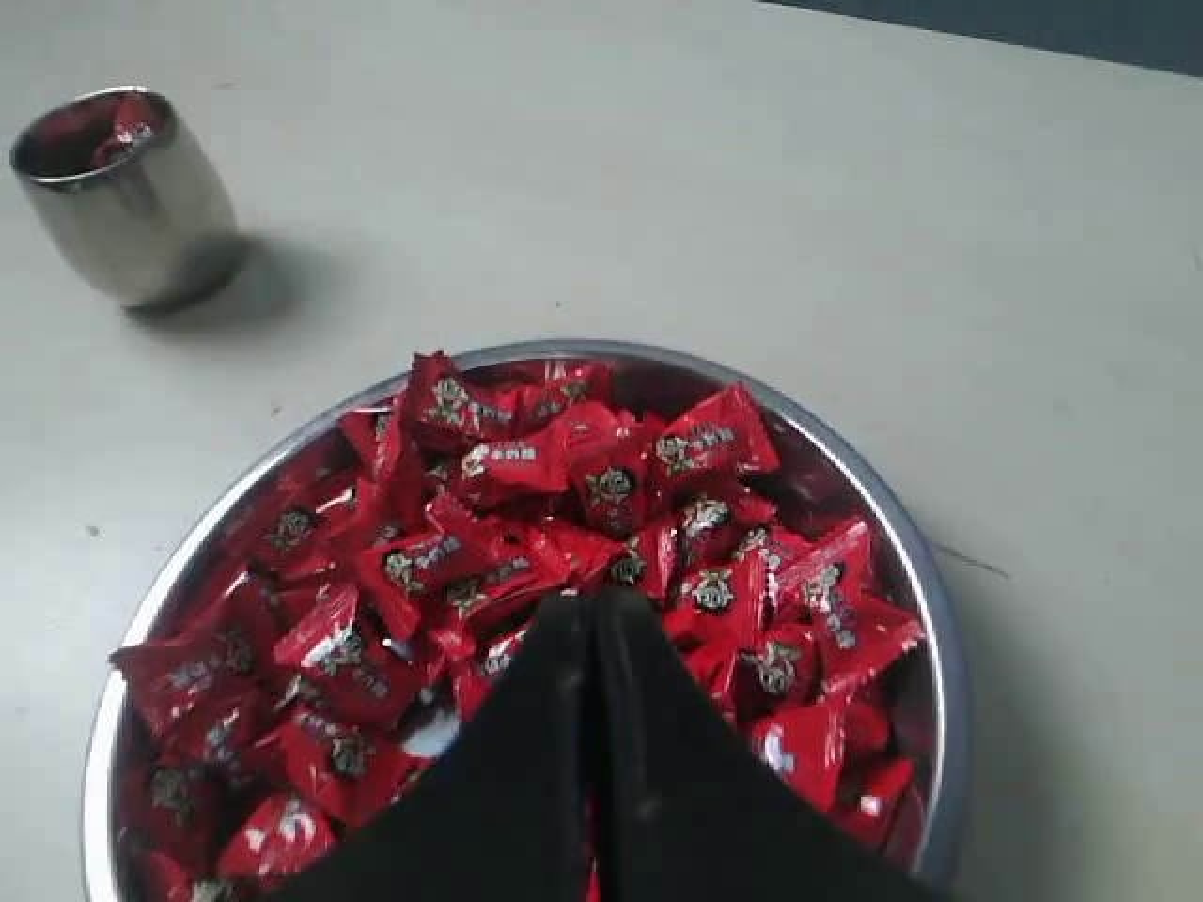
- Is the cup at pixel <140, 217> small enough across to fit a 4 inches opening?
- Yep
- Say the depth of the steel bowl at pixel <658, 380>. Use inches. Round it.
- 13 inches
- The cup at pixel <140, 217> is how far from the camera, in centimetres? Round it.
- 37 centimetres
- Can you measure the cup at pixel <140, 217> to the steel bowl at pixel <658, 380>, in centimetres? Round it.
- 22 centimetres
